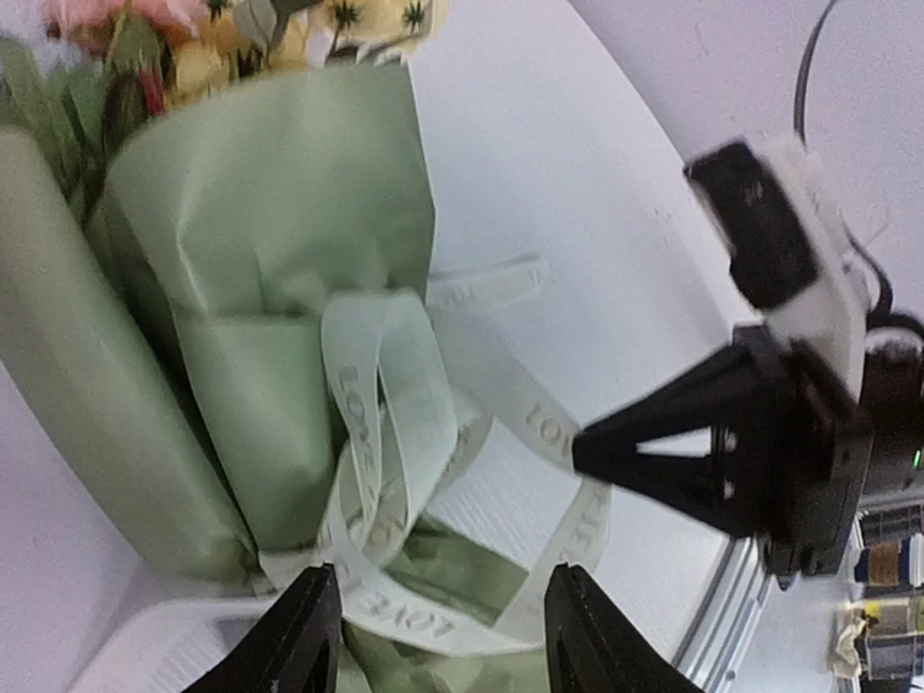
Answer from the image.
> Robot, how far forward along the approach axis is the olive-green paper at 275,217 from your fingertips? Tell me briefly.
8.0 centimeters along the approach axis.
